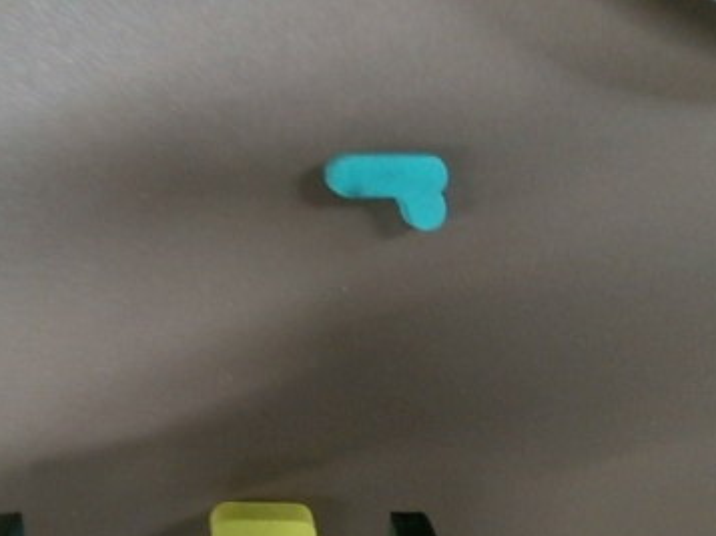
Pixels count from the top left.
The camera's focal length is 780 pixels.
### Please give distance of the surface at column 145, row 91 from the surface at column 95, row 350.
Best guess: 2.4 in.

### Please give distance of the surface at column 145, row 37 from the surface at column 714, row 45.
Best guess: 5.2 in.

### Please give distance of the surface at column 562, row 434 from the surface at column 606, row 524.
Best guess: 1.1 in.

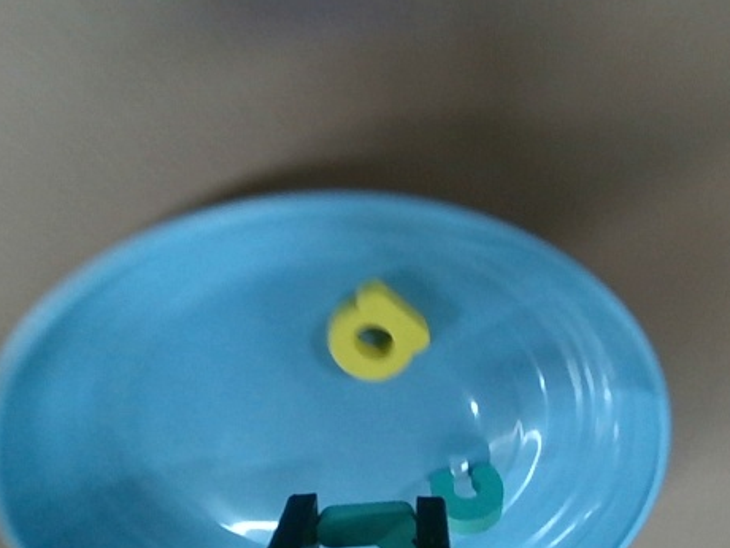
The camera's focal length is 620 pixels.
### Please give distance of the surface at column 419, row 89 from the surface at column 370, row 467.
Best guess: 4.8 in.

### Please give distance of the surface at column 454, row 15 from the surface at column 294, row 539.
Best guess: 5.0 in.

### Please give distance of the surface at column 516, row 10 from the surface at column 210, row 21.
Best guess: 2.9 in.

